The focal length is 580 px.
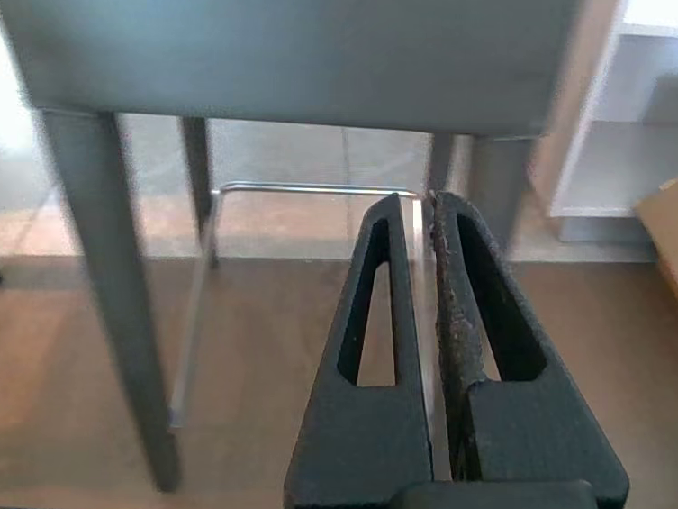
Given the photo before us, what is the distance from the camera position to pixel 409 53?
0.37 meters

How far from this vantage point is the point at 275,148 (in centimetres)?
130.0

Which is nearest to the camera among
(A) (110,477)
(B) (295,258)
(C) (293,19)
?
(C) (293,19)

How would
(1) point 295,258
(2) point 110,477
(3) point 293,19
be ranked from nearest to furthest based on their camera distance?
1. (3) point 293,19
2. (2) point 110,477
3. (1) point 295,258

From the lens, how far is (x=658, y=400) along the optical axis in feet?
2.78

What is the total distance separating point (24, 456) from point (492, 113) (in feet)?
2.39

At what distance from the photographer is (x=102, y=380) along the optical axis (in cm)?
86.2

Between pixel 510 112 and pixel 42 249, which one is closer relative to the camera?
pixel 510 112

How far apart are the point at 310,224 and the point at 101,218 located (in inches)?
25.65

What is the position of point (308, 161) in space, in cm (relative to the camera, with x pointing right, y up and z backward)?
(-6.5, 20.2, -126.1)

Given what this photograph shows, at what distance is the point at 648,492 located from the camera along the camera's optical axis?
0.75 m

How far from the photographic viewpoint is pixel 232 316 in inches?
37.66

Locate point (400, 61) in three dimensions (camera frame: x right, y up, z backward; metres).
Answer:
(0.041, 0.128, -0.378)

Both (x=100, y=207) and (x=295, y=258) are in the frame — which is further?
(x=295, y=258)

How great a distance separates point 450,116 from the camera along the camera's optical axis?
404mm

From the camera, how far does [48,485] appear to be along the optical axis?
75.4cm

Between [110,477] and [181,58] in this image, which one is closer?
[181,58]

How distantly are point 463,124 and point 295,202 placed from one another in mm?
770

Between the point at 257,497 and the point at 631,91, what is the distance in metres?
1.09

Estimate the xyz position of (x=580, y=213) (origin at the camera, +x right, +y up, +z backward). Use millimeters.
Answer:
(430, 72, -1006)

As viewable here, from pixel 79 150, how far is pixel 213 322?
1.782 ft

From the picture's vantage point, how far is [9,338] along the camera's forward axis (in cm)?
91.4

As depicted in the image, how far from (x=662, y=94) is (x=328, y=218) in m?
0.79
